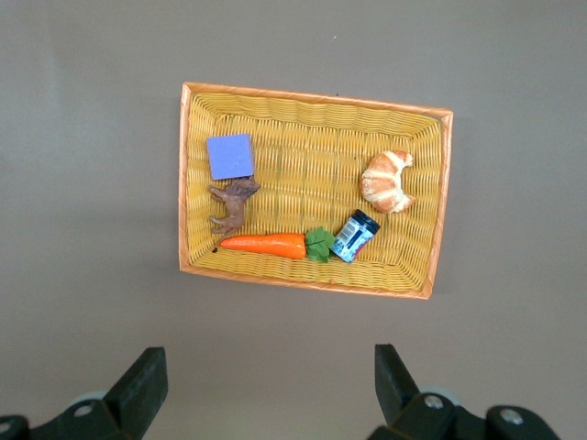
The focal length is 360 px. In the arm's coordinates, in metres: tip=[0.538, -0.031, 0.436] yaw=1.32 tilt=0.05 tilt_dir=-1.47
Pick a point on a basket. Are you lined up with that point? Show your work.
Basket: pixel (316, 142)
Where the gripper would land: (299, 222)
Error right in the image ≈ 0.031 m
Error up in the image ≈ 0.130 m
Image right, in the arm's axes = (cos(yaw), sin(yaw)) = (cos(1.32), sin(1.32)) = (0.248, 0.969)
Image up, in the arm's axes = (-sin(yaw), cos(yaw)) = (-0.969, 0.248)
Move = error right · image right + error up · image up = 0.031 · (0.248, 0.969) + 0.130 · (-0.969, 0.248) = (-0.118, 0.062) m
Goal = tip + move = (0.538, -0.031) + (-0.118, 0.062) = (0.420, 0.031) m
Distance to move = √((-0.118)² + 0.062²) = 0.133 m
Lined up (within 0.02 m)? 0.133 ≥ 0.02, so no
